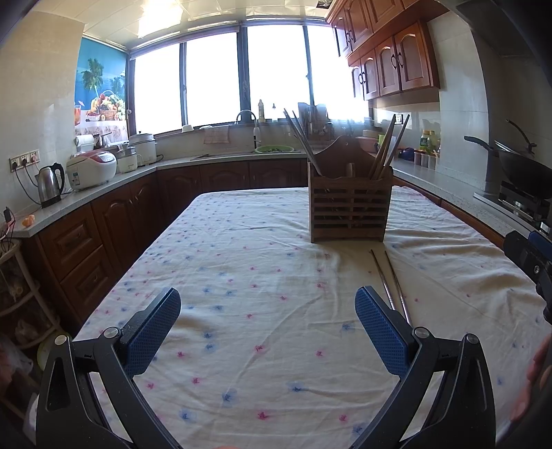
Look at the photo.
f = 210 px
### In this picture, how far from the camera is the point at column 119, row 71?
The camera is 1.42 m from the point at column 119, row 71.

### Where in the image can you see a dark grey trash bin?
I can't tell, because I don't see any dark grey trash bin.

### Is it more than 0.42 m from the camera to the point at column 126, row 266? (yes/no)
Yes

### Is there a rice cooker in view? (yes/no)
Yes

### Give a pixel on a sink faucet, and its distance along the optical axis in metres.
column 257, row 134, 1.68 m

